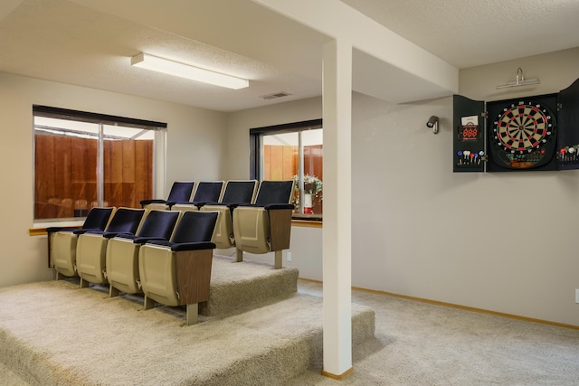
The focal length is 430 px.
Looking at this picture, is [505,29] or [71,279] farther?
[71,279]

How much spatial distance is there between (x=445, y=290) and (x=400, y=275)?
55 cm

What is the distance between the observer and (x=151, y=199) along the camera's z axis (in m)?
6.21

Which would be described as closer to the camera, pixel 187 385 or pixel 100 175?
pixel 187 385

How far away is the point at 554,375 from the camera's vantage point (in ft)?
9.64

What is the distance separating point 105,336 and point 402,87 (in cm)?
341

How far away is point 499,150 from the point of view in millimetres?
4270

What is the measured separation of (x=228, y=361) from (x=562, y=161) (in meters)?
3.36

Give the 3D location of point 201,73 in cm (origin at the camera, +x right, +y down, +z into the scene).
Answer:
(-95, -128, 459)

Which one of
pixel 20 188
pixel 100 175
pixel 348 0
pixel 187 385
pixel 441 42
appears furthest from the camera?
pixel 100 175

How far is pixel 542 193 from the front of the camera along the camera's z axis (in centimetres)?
407

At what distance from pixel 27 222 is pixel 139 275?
7.20 ft

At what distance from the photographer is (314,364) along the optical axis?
310 centimetres

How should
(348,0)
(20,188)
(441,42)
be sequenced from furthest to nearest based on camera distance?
(20,188) > (441,42) > (348,0)

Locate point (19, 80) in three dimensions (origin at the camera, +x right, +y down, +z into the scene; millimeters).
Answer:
(-3040, -1273, 4805)

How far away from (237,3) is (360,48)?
3.61 feet

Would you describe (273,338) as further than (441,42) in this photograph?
No

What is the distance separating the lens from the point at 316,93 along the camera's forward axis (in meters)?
5.73

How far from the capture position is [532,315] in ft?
13.5

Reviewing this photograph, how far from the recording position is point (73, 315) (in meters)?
3.47

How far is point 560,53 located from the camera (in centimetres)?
397

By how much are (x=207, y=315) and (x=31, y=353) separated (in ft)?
4.07

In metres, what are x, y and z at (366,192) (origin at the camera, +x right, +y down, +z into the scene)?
(0.97, -0.01, 5.34)
